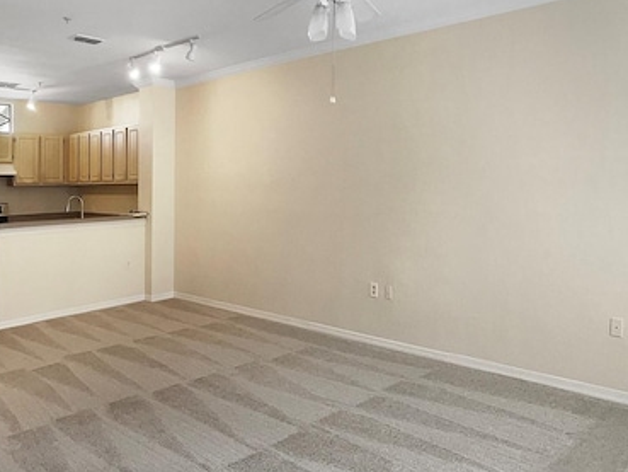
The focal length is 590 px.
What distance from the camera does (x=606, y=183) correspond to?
4.28 m

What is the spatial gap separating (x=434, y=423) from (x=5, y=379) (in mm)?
3157

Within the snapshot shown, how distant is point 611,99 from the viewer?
14.0 feet

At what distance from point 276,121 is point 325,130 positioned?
691 millimetres

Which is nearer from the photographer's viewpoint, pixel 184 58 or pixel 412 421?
pixel 412 421

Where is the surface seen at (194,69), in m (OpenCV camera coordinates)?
(-1.37, -1.88, 6.76)

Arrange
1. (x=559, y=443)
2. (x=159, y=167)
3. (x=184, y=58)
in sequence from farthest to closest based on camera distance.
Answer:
1. (x=159, y=167)
2. (x=184, y=58)
3. (x=559, y=443)

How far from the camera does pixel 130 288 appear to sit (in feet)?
23.5

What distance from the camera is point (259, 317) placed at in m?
6.50

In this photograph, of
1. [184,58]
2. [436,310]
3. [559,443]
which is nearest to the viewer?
[559,443]

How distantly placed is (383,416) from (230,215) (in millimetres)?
3638

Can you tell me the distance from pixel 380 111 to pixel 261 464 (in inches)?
137

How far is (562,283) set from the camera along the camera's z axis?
4.48m

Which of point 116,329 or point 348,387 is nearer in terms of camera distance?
point 348,387

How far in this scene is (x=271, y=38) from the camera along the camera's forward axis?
5.52 m

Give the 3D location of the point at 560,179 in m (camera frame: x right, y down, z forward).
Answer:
(1.78, -0.39, 4.49)

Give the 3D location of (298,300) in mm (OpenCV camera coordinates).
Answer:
(-171, 693, 6191)

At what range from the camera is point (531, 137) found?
4.62 meters

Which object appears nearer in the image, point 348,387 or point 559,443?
point 559,443

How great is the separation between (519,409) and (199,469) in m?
2.23

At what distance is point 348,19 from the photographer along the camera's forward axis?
333 centimetres

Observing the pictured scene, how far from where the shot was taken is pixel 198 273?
7.27 meters

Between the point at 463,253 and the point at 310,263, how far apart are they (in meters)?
1.68
